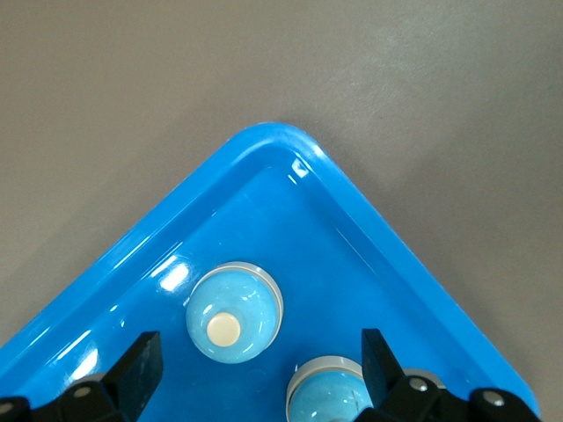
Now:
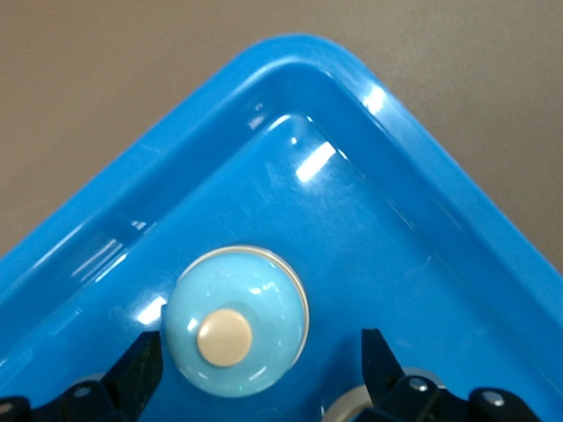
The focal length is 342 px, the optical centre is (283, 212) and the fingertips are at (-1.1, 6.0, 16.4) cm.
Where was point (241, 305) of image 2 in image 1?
[234, 309]
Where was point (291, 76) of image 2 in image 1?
[269, 150]
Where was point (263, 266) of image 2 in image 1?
[250, 281]
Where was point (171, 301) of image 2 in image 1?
[190, 303]
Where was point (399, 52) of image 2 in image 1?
[354, 118]
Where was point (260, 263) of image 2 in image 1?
[248, 279]
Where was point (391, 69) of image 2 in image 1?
[347, 131]
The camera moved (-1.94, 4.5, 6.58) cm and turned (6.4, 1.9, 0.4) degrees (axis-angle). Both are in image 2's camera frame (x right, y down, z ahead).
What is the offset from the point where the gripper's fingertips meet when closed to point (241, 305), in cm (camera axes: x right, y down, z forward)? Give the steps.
Match in image 1: (234, 309)
Lens distortion: small
Without the rotation = (234, 309) rotated by (-6.4, -1.9, -0.4) degrees = (221, 353)
Disparity in y = 353 - 305 = 48 px
Pixels from centre = 353 - 212 = 141 px
Depth = (focal length * move down - pixels from centre * move ahead) / disparity = (342 * 4.5 - 141 * 6.58) / 48 = (1539 - 927.78) / 48 = 611.22 / 48 = 12.7 cm
Right of the camera = (x - centre x) * depth / focal length = (241 - 283) * 12.7 / 342 = -1.6 cm
Down from the camera = (y - centre y) * depth / focal length = (305 - 212) * 12.7 / 342 = 3.5 cm
Offset = (right, down, depth) - fingertips = (-1.6, 3.5, 12.7) - (-1.1, 6.0, 16.4) = (-0.5, -2.5, -3.7) cm
Would the fingertips close on that exact spot? no
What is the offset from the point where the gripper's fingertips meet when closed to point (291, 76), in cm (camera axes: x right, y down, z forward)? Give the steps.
Match in image 1: (269, 150)
Lens distortion: small
Without the rotation = (269, 150) rotated by (-6.4, -1.9, -0.4) degrees = (258, 189)
Disparity in y = 189 - 76 = 113 px
Pixels from centre = 189 - 212 = -23 px
Depth = (focal length * move down - pixels from centre * move ahead) / disparity = (342 * 4.5 - (-23) * 6.58) / 113 = (1539 - (-151.34)) / 113 = 1690.34 / 113 = 15.0 cm
Right of the camera = (x - centre x) * depth / focal length = (291 - 283) * 15.0 / 342 = 0.4 cm
Down from the camera = (y - centre y) * depth / focal length = (76 - 212) * 15.0 / 342 = -6.0 cm
Offset = (right, down, depth) - fingertips = (0.4, -6.0, 15.0) - (-1.1, 6.0, 16.4) = (1.5, -12.0, -1.4) cm
Would the fingertips close on that exact spot? no
